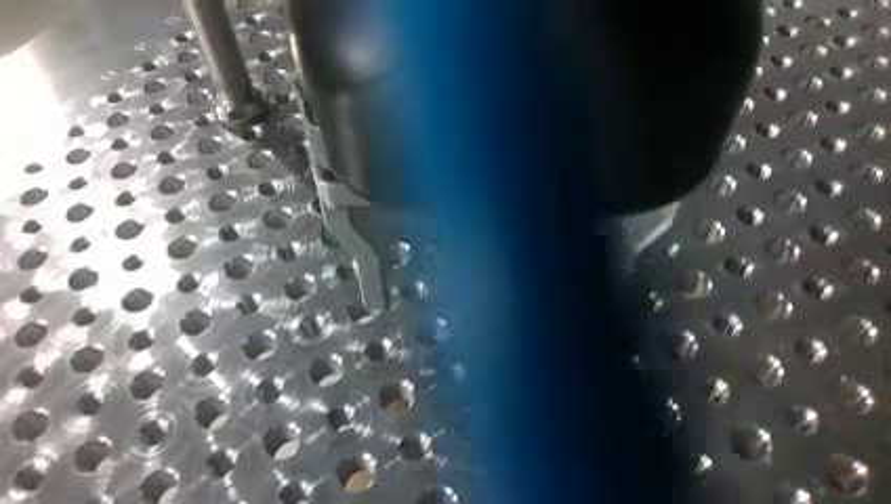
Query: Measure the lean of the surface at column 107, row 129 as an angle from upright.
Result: approximately 90 degrees
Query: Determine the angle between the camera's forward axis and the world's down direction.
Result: approximately 39 degrees
